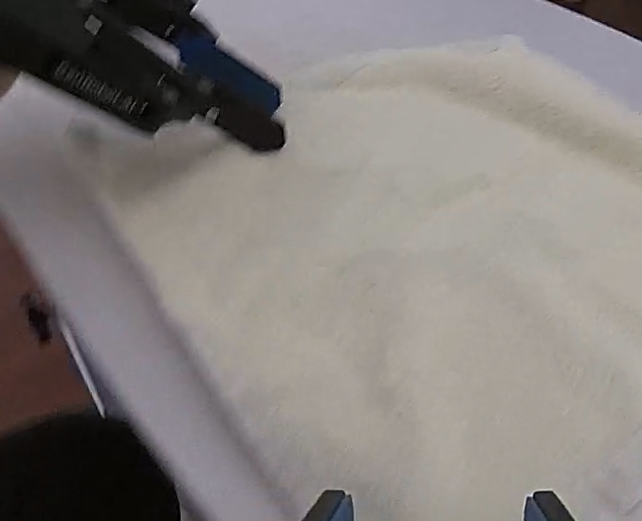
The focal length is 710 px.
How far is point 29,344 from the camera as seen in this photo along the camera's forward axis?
1.152 meters

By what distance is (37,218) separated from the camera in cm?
30.1

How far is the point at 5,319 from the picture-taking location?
47.48 inches

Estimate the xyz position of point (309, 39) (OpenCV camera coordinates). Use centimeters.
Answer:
(-1.0, -13.9, 43.1)

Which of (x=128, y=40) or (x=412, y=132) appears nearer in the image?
(x=128, y=40)

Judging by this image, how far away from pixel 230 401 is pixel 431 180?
13.7cm

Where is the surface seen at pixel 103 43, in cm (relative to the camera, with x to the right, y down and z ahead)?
(-8.5, -8.4, 25.5)

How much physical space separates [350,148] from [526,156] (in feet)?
0.265

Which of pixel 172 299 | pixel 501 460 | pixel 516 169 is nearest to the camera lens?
pixel 501 460

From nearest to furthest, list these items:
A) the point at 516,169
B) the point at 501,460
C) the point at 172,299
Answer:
the point at 501,460 < the point at 172,299 < the point at 516,169

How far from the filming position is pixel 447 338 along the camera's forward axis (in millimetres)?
229

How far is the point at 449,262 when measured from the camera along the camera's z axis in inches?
10.11

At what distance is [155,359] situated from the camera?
9.12 inches

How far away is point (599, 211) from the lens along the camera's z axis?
0.915 ft

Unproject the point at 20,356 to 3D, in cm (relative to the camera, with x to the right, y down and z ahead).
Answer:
(-52.2, 15.0, 113.1)

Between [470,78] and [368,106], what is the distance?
64 millimetres

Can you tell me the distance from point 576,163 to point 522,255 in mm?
78

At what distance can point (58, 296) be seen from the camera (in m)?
0.261

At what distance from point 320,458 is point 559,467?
2.72 inches

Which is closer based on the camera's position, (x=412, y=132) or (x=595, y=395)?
(x=595, y=395)

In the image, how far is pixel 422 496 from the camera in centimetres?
18.5

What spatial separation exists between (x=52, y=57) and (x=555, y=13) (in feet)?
1.174

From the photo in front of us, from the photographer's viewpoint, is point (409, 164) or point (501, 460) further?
point (409, 164)
